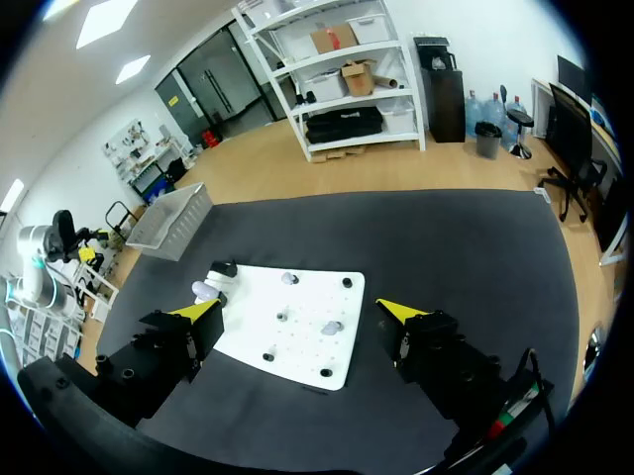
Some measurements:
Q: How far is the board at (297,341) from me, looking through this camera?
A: It's about 24.4 cm away.
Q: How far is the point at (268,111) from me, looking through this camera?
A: It's about 351.1 cm away.
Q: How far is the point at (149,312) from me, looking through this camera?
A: It's about 39.4 cm away.
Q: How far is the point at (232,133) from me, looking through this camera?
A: It's about 405.3 cm away.
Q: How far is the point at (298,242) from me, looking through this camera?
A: It's about 36.8 cm away.
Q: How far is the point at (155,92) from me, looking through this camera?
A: It's about 308.6 cm away.
